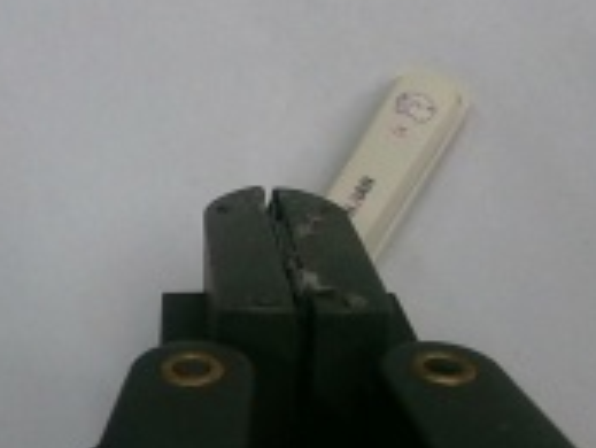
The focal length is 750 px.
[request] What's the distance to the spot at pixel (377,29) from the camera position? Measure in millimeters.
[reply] That's 156 mm.
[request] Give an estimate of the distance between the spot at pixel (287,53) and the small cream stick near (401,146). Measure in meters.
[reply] They're about 0.032 m apart.
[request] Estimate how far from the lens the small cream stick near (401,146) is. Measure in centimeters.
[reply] Depth: 13.8 cm.
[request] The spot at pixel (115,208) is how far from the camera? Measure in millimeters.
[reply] Approximately 134 mm.
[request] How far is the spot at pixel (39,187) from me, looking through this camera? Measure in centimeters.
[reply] About 13.5 cm.
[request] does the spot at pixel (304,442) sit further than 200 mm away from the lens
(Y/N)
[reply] N
